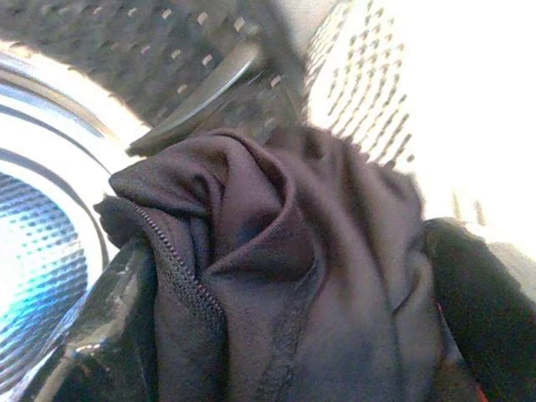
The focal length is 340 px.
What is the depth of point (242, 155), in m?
0.082
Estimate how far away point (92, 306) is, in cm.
6.1
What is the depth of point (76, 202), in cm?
49.8
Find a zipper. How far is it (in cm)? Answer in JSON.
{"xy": [202, 292], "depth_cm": 6.9}
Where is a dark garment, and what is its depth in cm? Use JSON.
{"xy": [295, 296], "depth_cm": 7.4}
